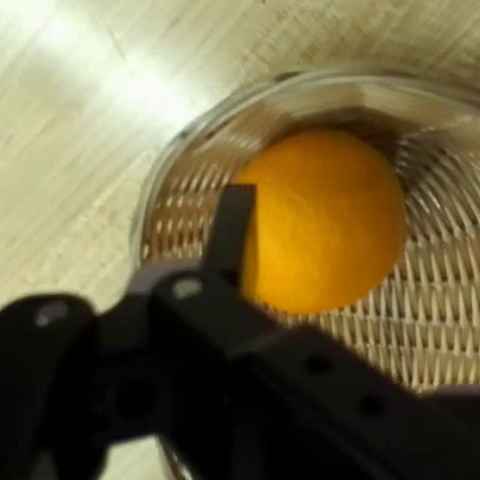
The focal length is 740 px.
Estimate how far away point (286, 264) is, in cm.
21.1
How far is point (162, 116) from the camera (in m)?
0.273
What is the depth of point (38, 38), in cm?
27.0
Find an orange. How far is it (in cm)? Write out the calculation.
Pixel: (326, 241)
Edge pixels: (314, 131), (328, 309)
Size in pixels = √((328 - 314)² + (309 - 131)²) = 179 px
Physical size ≈ 5.3 cm
Depth = focal length × physical size / size in pixels = 740 × 5.3 / 179 = 21.9 cm
